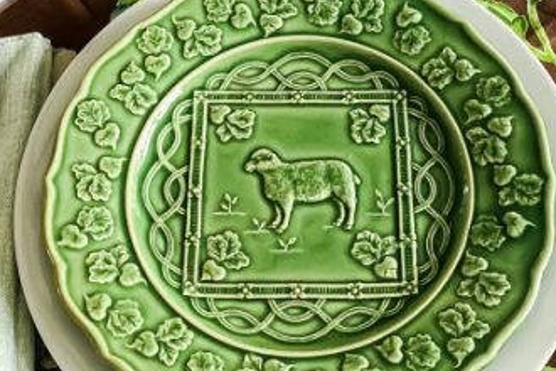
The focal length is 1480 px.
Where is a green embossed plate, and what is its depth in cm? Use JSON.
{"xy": [297, 203], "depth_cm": 75.2}
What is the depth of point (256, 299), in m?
0.728
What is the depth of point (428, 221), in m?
0.744
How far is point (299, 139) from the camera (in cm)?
77.1
